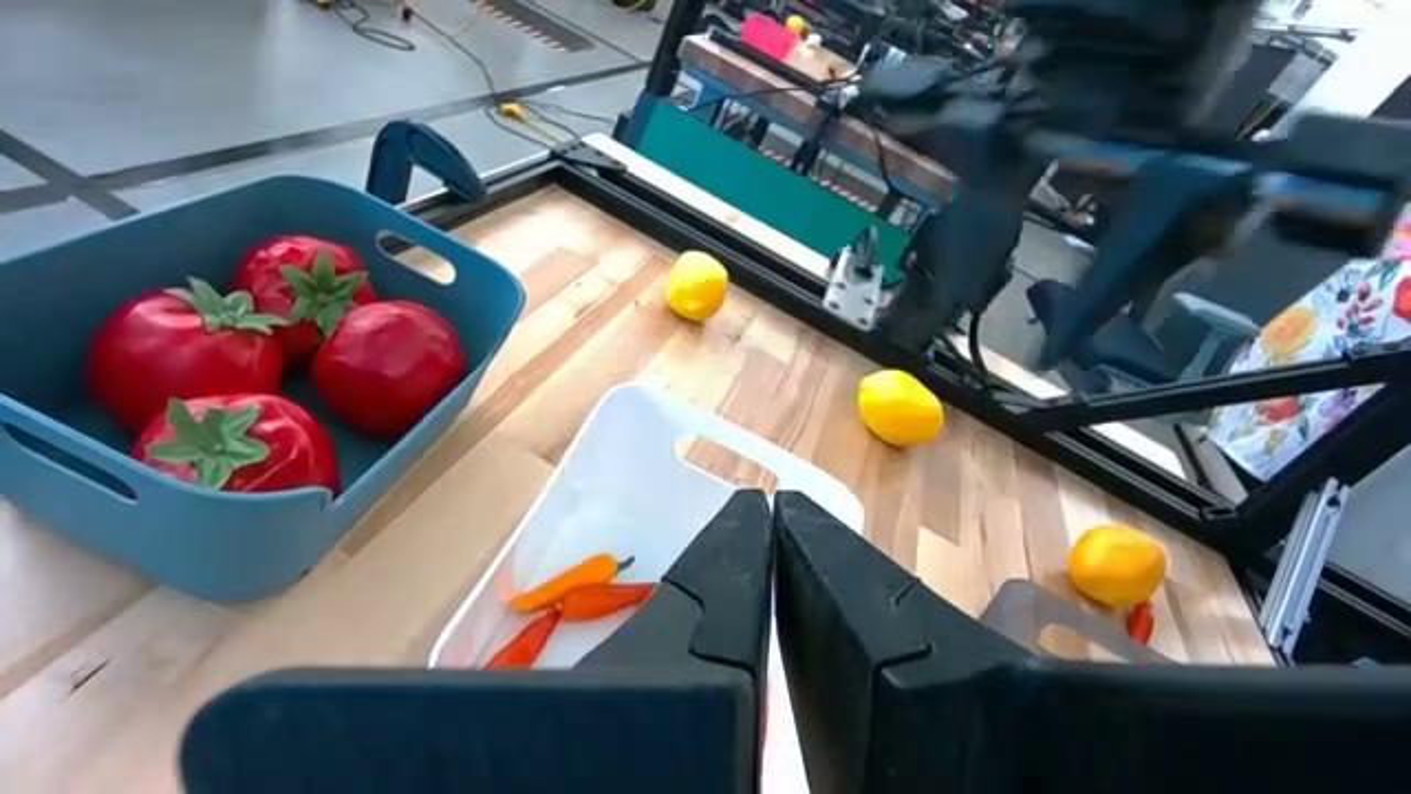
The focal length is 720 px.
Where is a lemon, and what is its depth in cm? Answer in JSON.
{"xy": [1118, 554], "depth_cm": 50.4}
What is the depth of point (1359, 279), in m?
2.839
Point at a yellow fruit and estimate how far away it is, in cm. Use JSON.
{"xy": [898, 406], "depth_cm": 55.0}
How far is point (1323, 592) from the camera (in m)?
0.656
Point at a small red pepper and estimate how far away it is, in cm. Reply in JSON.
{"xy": [532, 647], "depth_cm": 30.4}
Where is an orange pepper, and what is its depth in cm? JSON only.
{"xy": [596, 572], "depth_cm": 33.9}
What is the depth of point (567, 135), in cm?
329.4
